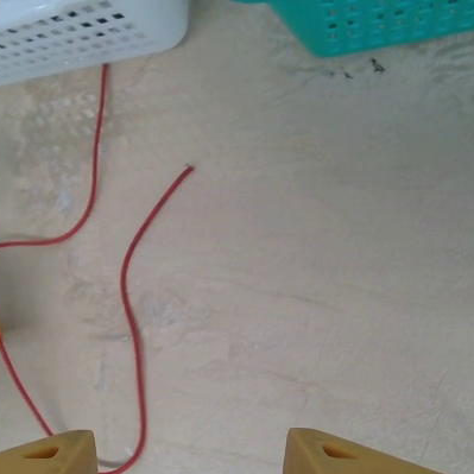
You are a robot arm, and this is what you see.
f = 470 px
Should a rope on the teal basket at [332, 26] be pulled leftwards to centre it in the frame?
yes

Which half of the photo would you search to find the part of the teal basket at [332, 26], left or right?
right

